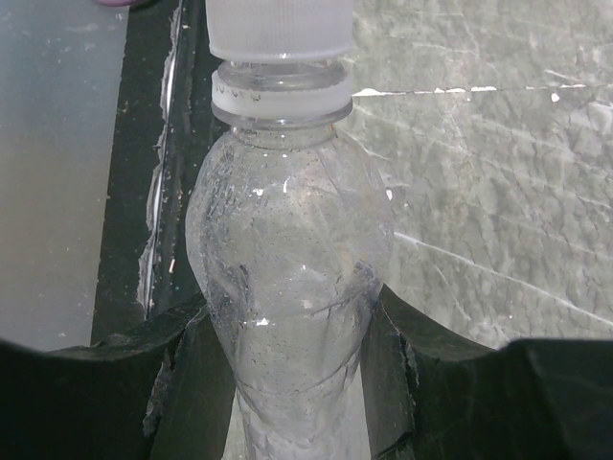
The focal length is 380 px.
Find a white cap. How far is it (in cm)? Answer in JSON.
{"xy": [250, 31], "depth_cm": 6.7}
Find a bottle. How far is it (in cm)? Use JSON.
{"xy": [288, 224], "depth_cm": 8.2}
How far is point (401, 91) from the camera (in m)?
0.304
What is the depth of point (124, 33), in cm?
36.4
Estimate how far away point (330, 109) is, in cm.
7.8
